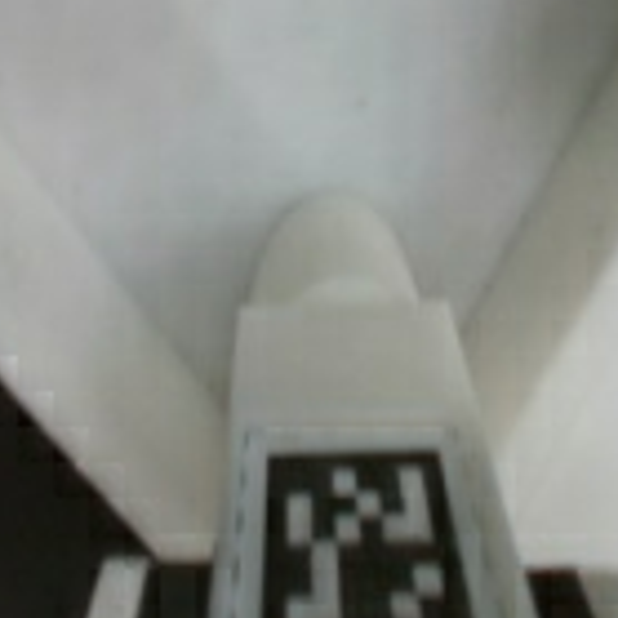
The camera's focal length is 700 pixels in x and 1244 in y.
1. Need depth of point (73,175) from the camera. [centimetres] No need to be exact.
About 13 cm.
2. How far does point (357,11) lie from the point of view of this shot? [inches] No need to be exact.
Around 5 in.
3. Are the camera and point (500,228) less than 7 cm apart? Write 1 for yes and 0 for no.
0
